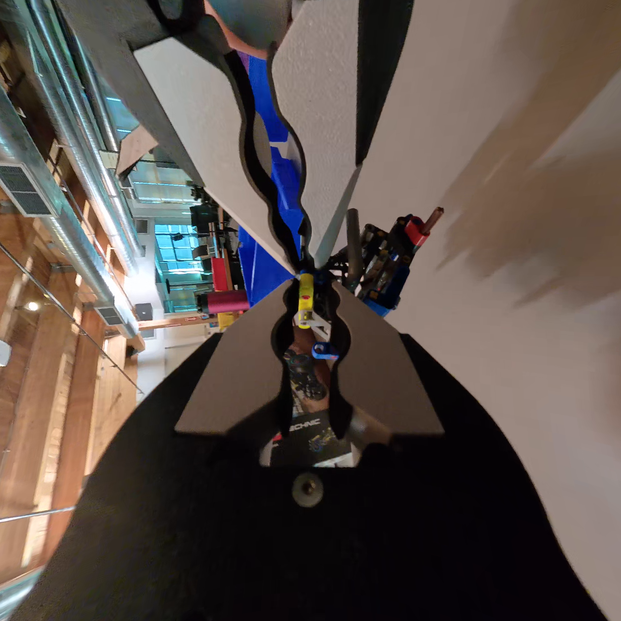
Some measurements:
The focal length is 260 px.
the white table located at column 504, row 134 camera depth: 17.0 centimetres
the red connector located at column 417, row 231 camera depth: 14.5 centimetres
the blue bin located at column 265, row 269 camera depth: 54.9 centimetres
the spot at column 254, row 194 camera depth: 10.4 centimetres
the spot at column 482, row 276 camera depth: 19.4 centimetres
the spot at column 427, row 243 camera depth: 23.8 centimetres
